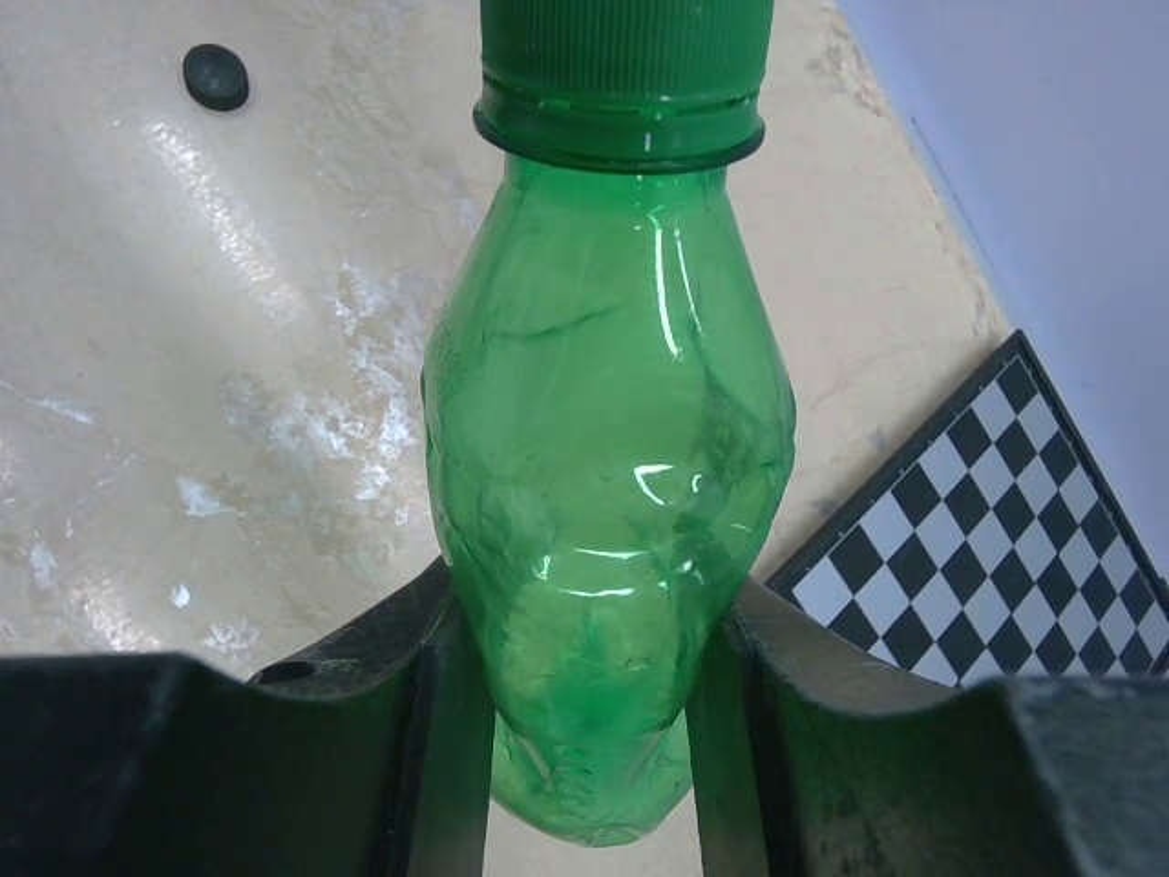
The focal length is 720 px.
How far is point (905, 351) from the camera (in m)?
0.54
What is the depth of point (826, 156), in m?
0.53
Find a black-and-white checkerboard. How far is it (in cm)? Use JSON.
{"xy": [983, 558], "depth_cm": 52.7}
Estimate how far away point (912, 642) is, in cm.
49.3
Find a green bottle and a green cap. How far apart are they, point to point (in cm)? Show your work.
Green bottle: at (610, 410), depth: about 8.5 cm
Green cap: at (634, 86), depth: about 6.9 cm
Offset across the image: about 3.0 cm
Depth offset = 8.5 - 6.9 = 1.6 cm
Total distance = sqrt(offset across the image^2 + depth offset^2) = sqrt(3.0^2 + 1.6^2) = 3.4 cm
